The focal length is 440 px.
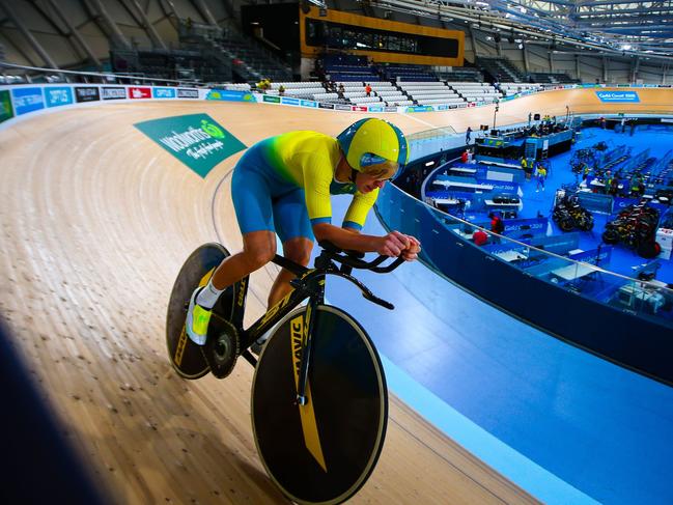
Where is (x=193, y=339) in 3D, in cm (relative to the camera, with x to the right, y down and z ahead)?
(-60, 36, 184)

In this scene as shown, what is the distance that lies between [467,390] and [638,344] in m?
2.11

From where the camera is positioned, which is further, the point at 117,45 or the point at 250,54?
the point at 250,54

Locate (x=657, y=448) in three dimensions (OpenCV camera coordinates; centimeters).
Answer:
(239, 146, 327)

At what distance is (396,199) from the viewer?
5.92 m

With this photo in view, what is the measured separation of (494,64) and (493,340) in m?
41.6

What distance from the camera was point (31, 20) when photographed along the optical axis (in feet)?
52.8

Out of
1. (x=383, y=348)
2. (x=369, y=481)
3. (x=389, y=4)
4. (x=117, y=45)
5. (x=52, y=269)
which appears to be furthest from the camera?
(x=389, y=4)

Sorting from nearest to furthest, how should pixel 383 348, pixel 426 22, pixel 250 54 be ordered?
pixel 383 348
pixel 250 54
pixel 426 22

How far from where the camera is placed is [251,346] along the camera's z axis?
6.03ft

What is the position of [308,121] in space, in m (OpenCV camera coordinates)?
(-0.77, -3.60, 12.11)

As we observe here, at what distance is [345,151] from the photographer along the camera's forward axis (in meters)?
1.40

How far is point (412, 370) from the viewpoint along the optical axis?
3.69m

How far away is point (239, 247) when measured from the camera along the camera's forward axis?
4012mm

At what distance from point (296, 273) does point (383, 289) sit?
3.23 meters

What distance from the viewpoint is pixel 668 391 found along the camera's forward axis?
13.4ft

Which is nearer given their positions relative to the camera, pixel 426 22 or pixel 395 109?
pixel 395 109

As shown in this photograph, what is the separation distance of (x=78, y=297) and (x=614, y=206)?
1521 centimetres

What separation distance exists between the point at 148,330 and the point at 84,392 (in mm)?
718

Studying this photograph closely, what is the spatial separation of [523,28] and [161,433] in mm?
42204

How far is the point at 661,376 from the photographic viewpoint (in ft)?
14.2

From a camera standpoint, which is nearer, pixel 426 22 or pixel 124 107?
pixel 124 107

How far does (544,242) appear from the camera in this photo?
802 cm
